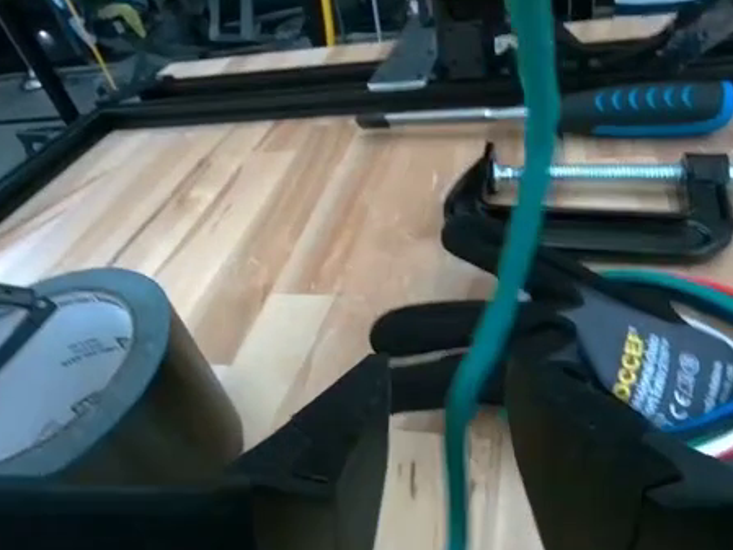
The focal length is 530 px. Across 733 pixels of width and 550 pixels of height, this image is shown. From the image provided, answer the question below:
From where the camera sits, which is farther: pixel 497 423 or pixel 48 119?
pixel 48 119

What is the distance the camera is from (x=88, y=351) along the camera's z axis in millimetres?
235

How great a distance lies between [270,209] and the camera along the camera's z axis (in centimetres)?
37.6

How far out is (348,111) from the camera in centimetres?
46.5

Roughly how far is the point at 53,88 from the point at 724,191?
297.3 centimetres

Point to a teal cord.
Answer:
(511, 234)

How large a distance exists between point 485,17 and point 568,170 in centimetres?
15.6

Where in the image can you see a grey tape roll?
[22,372]

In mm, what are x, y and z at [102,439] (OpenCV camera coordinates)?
(-79, 49, 158)

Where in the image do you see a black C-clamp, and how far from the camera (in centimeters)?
[624, 209], 27.6 centimeters

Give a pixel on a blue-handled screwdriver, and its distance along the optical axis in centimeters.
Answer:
(658, 102), 33.1 centimeters

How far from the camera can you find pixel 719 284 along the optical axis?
226 mm

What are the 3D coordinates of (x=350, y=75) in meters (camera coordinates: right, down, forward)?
(-0.015, -0.184, 0.493)

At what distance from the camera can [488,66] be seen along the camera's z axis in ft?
1.35

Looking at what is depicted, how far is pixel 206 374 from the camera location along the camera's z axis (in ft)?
0.70

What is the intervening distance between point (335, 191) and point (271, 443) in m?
0.32

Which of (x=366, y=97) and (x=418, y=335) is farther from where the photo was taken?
(x=366, y=97)

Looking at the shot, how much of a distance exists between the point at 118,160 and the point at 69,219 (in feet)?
0.30

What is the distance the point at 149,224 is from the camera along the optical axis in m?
0.39

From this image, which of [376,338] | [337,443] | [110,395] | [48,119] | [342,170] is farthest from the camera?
[48,119]

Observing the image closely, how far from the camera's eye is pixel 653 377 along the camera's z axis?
19.1 centimetres
